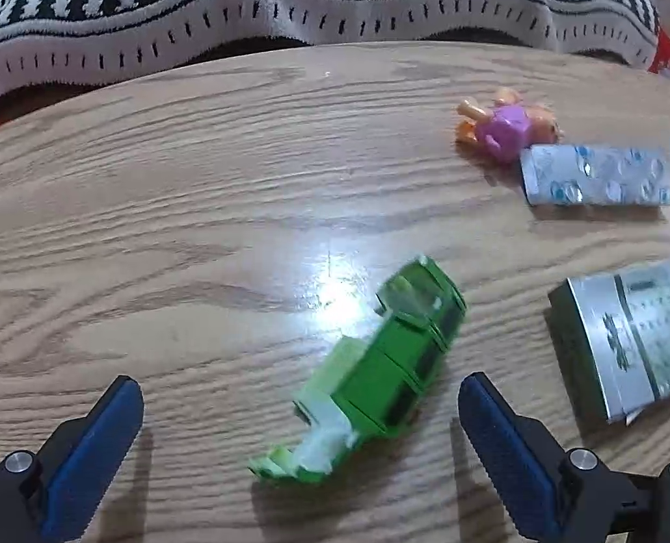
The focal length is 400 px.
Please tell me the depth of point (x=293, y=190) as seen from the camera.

180 mm

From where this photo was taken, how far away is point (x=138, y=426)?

106 mm

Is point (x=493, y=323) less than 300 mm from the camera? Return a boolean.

true

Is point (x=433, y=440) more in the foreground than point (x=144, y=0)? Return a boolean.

true

